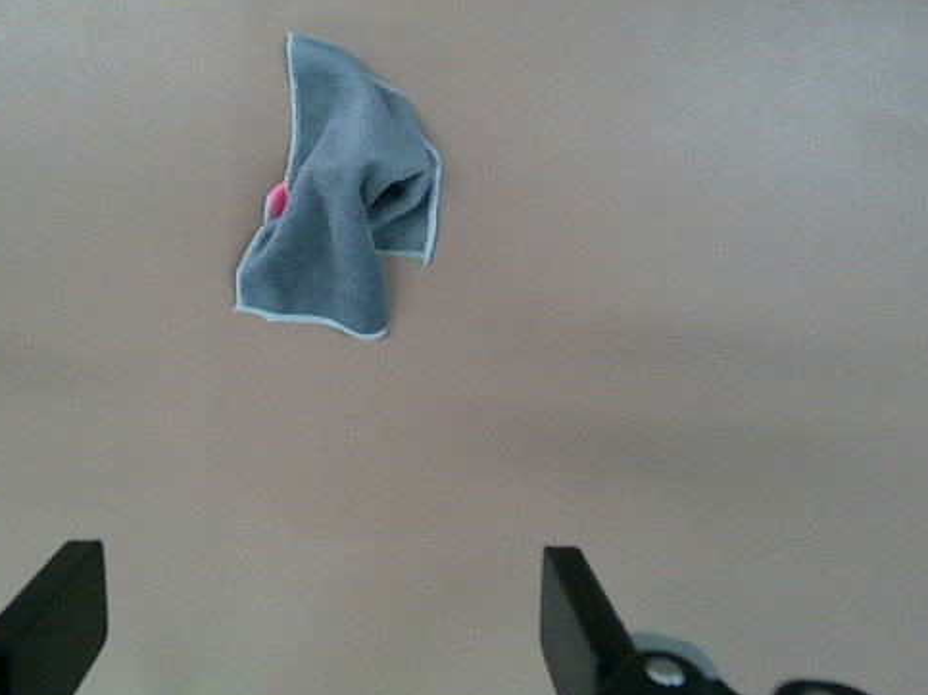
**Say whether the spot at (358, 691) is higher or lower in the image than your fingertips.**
Lower

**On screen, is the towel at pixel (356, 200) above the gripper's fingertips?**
Yes

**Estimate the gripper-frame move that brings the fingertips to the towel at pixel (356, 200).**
Left by 0.002 m, up by 0.081 m and forward by 0.372 m

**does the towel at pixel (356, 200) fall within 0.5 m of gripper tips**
Yes

